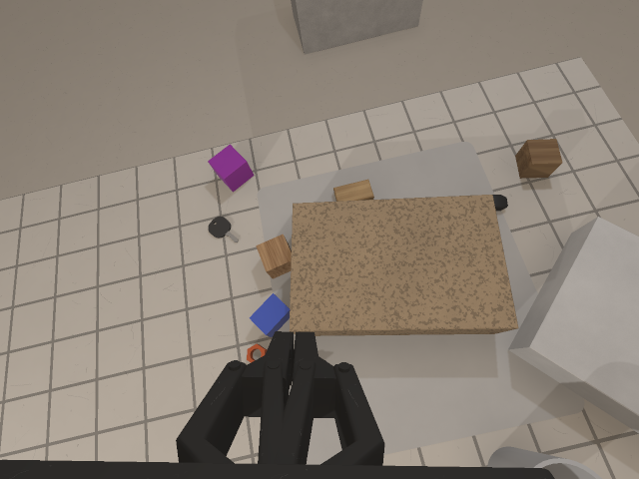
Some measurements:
farther target (the key at (x=221, y=229), the block at (x=271, y=315)):
the key
deeper object, the nut at (x=253, y=349) vs the surface at (x=204, y=128):
the surface at (x=204, y=128)
sensor-to-surface at (x=237, y=114) distance:
1.43m
the box at (x=399, y=267) depth value:
0.34m
